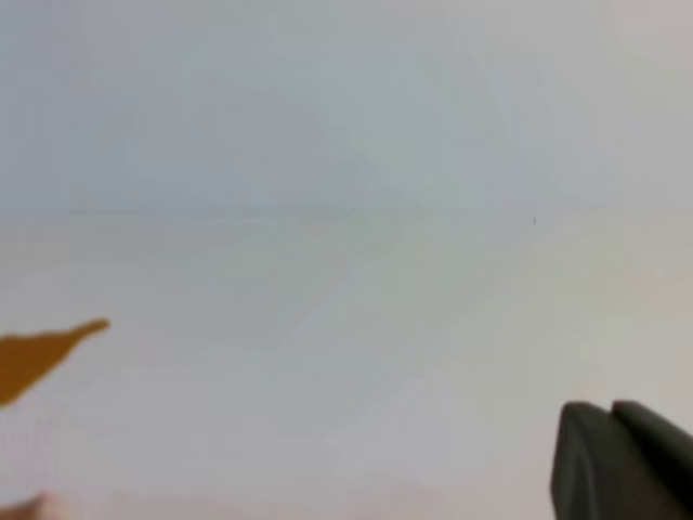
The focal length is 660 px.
Question: Which one's nearer, the spot at pixel (463, 464) or the spot at pixel (390, 99)?
Answer: The spot at pixel (463, 464).

Question: Depth estimate for the spot at pixel (461, 495), please. Report lengths in centimeters.
Answer: 38.4cm.

Question: Estimate the camera's range to the spot at pixel (332, 395). Report lengths in centimeters.
Answer: 45.8cm.

Question: Based on this photo, what's the distance between the spot at pixel (463, 464) and the spot at pixel (461, 495), in centimeters?
Answer: 2.6cm.

